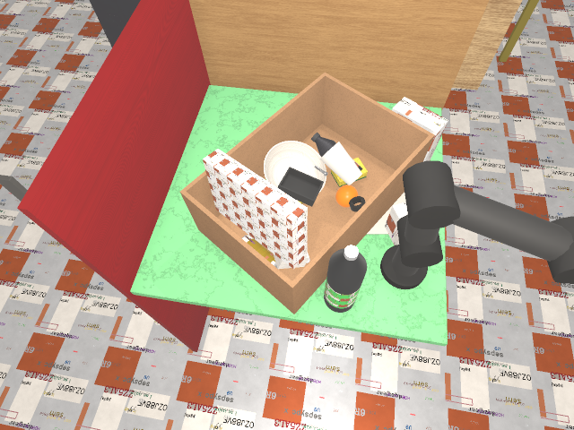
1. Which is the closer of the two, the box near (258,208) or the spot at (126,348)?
box near (258,208)
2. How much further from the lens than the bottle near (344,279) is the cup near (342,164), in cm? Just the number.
22.8
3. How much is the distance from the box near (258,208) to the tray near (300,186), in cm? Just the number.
20.3
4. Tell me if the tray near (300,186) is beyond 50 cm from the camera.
Yes.
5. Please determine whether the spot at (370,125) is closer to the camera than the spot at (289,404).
Yes.
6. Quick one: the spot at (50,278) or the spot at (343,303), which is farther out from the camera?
spot at (50,278)
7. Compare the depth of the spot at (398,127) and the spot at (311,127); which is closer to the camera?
spot at (398,127)
